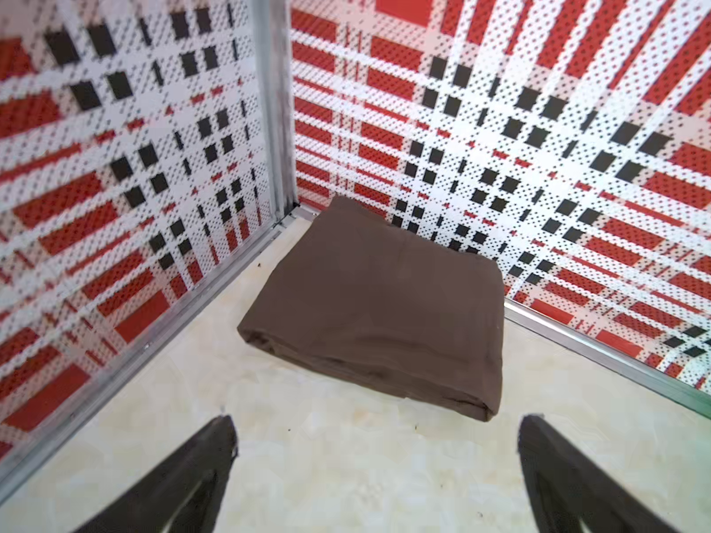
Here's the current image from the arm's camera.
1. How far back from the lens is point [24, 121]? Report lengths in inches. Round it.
I'd say 10 inches.
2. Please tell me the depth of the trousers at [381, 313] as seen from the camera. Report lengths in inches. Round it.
16 inches or so.
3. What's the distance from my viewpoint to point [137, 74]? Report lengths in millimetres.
301 millimetres, roughly.
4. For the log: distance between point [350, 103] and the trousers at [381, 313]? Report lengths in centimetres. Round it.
The distance is about 29 centimetres.
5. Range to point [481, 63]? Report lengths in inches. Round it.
Close to 13 inches.
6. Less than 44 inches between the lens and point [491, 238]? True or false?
True.
